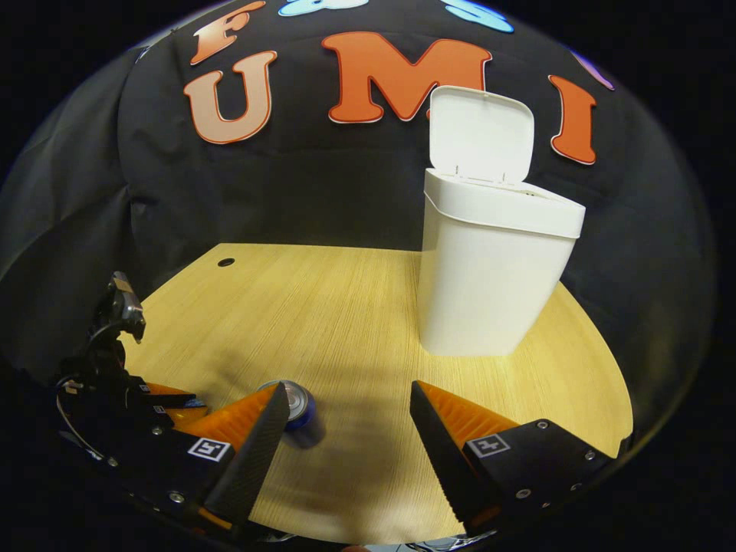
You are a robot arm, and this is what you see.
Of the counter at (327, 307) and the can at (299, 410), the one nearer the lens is the can.
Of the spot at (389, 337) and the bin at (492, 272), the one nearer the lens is the bin at (492, 272).
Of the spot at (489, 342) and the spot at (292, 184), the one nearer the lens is the spot at (489, 342).
